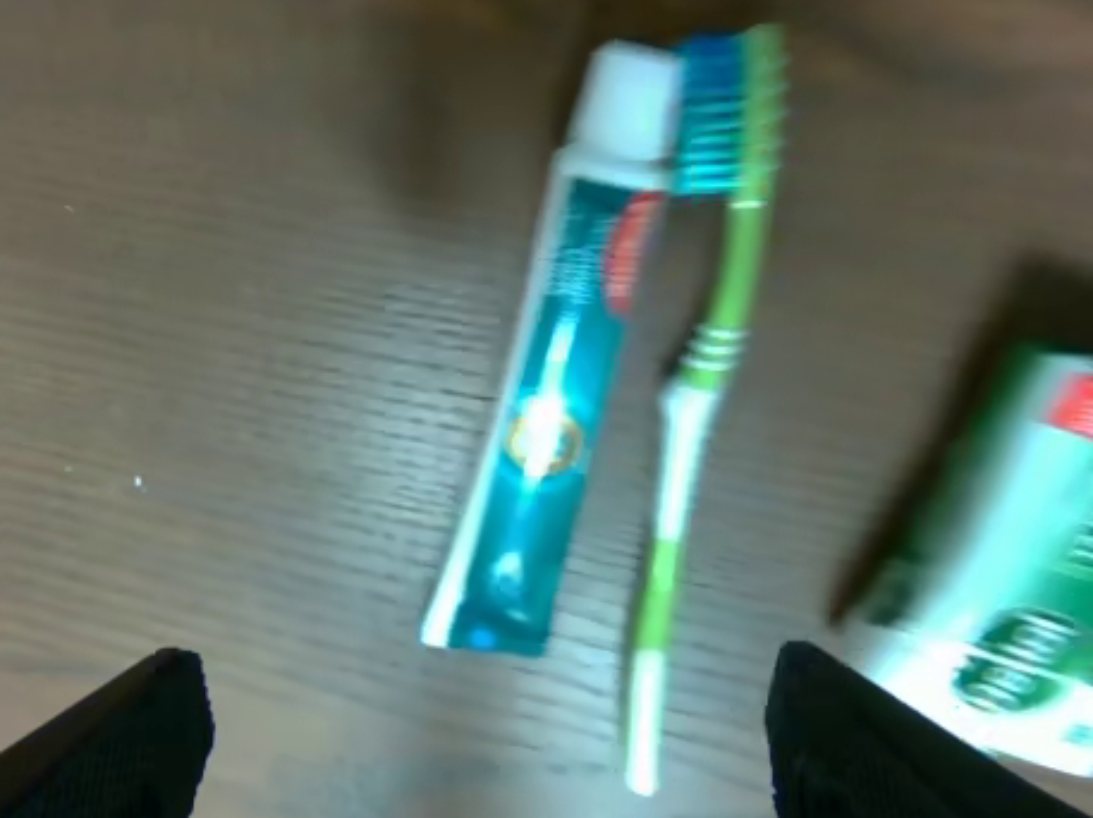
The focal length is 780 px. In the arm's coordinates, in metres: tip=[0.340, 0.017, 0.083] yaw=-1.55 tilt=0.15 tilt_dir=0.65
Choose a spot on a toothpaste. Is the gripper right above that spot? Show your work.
Toothpaste: at (558, 386)
Spot straight below the gripper: (496, 444)
Gap right in the image: about 0.013 m
Gap up in the image: about 0.016 m
Image right, in the arm's axes = (cos(yaw), sin(yaw)) = (cos(-1.55), sin(-1.55)) = (0.021, -1.000)
Image up, in the arm's axes = (-sin(yaw), cos(yaw)) = (1.000, 0.021)
Move = gap right * image right + gap up * image up = 0.013 * (0.021, -1.000) + 0.016 * (1.000, 0.021) = (0.016, -0.013) m
Target = tip + move = (0.340, 0.017) + (0.016, -0.013) = (0.356, 0.004) m
Distance to move = sqrt(0.016^2 + (-0.013)^2) = 0.021 m
Lined up (within 0.02 m)? 0.021 >= 0.02, so no
